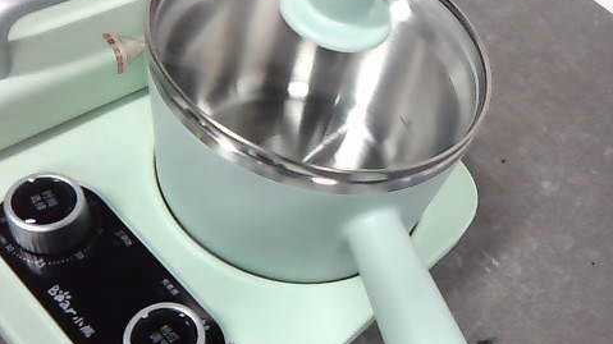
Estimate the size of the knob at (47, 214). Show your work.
Real size ≈ 3.7 cm
Opposite edges: (37, 174), (57, 253)
Apparent size = √((57 - 37)² + (253 - 174)²) = 81 px
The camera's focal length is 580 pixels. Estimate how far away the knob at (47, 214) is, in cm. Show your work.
Depth = focal length · real size / apparent size = 580 · 3.7 / 81 = 26.5 cm
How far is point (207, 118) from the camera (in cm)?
22.1
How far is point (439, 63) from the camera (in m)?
0.294
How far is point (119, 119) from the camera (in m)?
0.319
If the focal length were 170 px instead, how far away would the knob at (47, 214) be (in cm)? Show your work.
Depth = focal length · real size / apparent size = 170 · 3.7 / 81 = 7.8 cm
